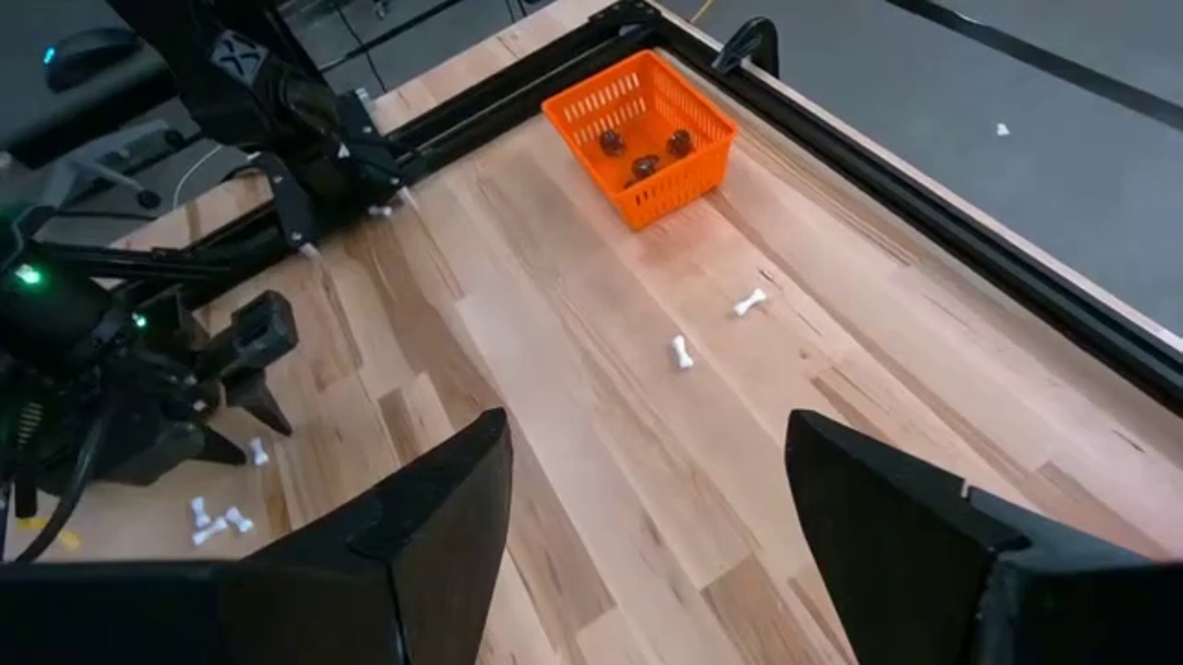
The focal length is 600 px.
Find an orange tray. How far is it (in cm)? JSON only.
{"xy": [634, 100], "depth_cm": 56.1}
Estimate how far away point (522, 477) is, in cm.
40.1
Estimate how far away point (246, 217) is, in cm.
60.9
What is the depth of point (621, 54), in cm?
62.3
